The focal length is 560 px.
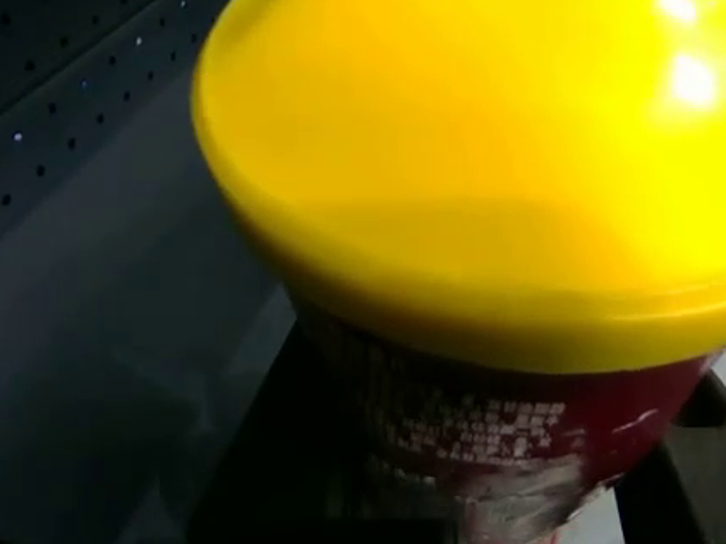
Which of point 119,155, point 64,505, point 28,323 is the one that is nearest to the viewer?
point 64,505

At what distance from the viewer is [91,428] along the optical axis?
253 mm

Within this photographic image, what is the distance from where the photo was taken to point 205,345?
0.274 meters

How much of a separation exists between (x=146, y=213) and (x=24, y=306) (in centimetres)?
7.5

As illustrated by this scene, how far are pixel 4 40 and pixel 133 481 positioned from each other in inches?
9.35

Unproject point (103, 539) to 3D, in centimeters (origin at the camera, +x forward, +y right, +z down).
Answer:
(22.5, -9.6, 10.1)

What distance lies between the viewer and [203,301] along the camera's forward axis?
291mm

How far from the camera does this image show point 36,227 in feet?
1.083

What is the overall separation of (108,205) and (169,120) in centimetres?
8.0

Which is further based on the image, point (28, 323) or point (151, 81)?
point (151, 81)

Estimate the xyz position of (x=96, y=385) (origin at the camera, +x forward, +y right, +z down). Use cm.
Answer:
(26.6, -11.6, 5.0)

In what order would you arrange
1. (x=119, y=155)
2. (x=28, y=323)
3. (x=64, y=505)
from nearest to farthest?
(x=64, y=505), (x=28, y=323), (x=119, y=155)

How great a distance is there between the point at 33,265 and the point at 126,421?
0.110 m

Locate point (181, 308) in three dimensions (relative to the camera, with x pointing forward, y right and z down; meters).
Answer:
(0.289, -0.088, 0.018)

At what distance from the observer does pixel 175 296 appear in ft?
0.965

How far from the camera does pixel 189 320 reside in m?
0.284

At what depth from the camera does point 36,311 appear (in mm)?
292

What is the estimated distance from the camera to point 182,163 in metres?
0.358

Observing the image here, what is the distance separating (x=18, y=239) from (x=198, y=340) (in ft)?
0.411

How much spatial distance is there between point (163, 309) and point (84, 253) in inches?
2.41

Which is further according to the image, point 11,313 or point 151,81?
point 151,81

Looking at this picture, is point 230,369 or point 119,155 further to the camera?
point 119,155

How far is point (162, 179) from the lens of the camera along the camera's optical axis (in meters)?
0.350
